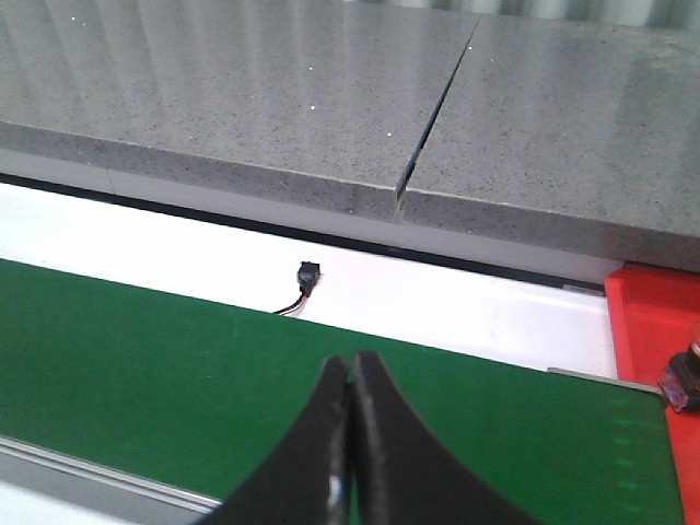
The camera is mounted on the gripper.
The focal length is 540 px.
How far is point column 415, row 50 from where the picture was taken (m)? Seen from the camera, point column 415, row 50 lies at a depth of 0.825 meters.
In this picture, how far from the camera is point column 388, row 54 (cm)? The z-distance from the camera to point column 388, row 54 is 81.6 centimeters.
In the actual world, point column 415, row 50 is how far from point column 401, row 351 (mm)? The vector from point column 415, row 50 to point column 401, row 351 has a length of 574 millimeters.
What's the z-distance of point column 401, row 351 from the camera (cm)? The z-distance from the camera to point column 401, row 351 is 39.8 centimeters.
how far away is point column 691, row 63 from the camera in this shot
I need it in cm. Looking through the camera, point column 691, row 63 is about 78.6 centimeters away.
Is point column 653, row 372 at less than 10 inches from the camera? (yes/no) No.
